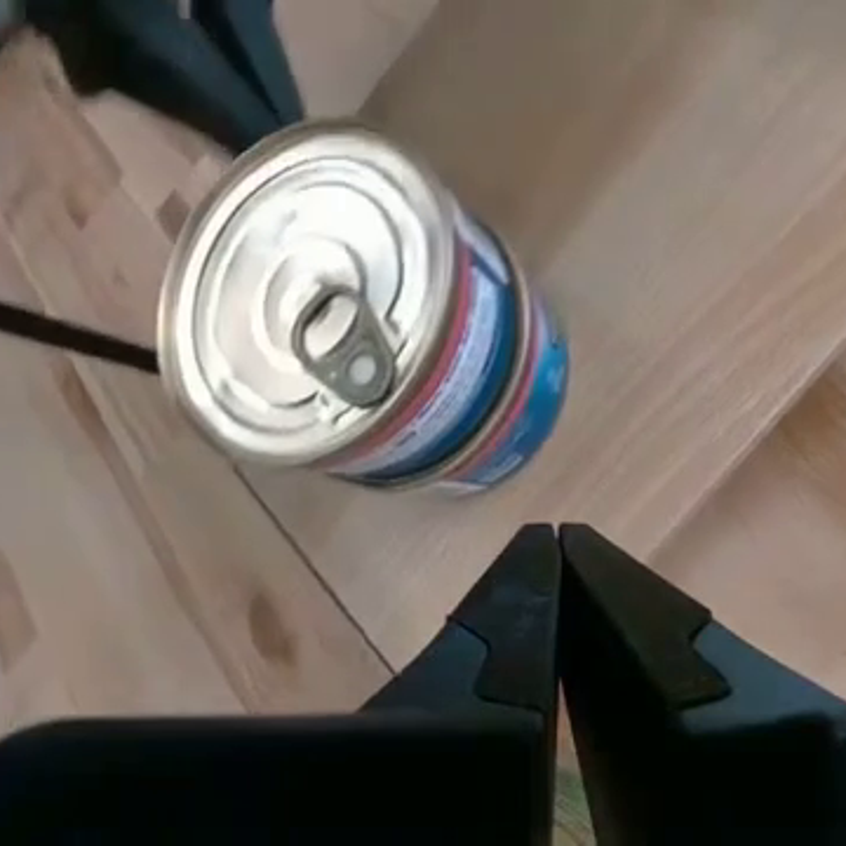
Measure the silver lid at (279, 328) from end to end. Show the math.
Actual span ≈ 8.2 cm
Edges: (201, 421), (418, 165)
Span in pixels = √((418 − 201)² + (421 − 165)²) = 336 px
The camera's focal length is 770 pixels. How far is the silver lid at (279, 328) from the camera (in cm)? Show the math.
Depth = focal length × actual span ÷ span in pixels = 770 × 8.2 ÷ 336 = 18.8 cm
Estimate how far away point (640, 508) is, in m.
0.227
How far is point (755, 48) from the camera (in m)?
0.232
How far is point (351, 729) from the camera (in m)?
0.036
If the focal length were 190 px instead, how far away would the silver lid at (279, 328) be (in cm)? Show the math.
Depth = focal length × actual span ÷ span in pixels = 190 × 8.2 ÷ 336 = 4.6 cm
